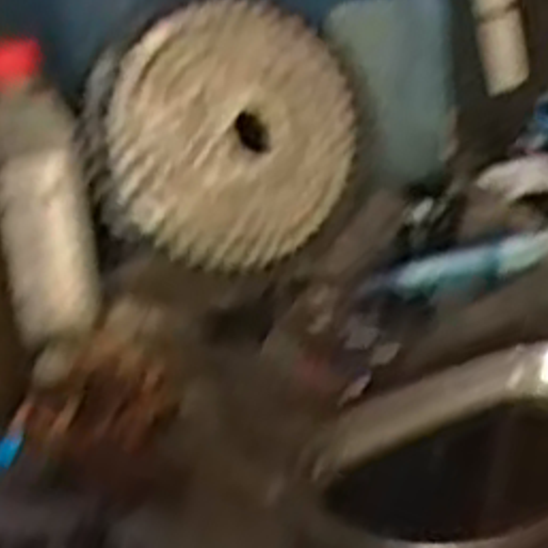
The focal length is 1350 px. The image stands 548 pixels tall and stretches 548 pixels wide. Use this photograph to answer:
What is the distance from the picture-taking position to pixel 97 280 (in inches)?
33.60

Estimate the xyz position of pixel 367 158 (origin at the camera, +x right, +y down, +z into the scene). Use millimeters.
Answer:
(66, -80, 961)

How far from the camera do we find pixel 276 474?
0.665 m

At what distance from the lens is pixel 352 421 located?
0.687 metres

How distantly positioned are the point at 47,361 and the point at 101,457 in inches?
6.34

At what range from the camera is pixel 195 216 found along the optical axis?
88.0cm

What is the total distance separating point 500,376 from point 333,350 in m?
0.120

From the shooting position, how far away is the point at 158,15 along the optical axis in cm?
88.6

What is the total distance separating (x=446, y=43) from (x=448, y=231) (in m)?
0.187

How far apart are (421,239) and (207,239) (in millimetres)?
138

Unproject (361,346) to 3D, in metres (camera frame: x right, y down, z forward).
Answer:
(0.053, 0.044, 0.820)

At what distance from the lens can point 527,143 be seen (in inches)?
39.26

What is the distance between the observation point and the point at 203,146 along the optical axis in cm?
87.3

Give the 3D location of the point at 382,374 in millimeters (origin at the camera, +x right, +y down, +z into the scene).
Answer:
(63, 58, 778)

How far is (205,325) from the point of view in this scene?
84.9cm

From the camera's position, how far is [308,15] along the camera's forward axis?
36.28 inches

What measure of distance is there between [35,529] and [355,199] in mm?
424
